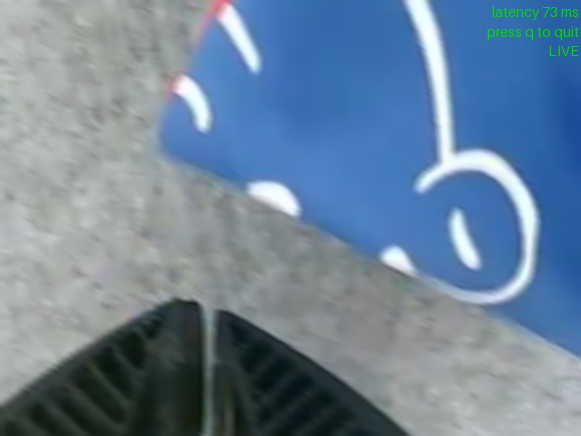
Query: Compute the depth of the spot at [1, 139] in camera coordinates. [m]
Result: Looks like 0.212 m.
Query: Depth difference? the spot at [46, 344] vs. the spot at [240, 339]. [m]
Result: Roughly 0.110 m.
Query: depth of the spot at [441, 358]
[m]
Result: Its depth is about 0.244 m.
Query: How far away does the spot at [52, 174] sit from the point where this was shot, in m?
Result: It's 0.217 m away.
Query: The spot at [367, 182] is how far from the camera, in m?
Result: Its depth is about 0.162 m.
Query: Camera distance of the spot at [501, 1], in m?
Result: Somewhere near 0.149 m.
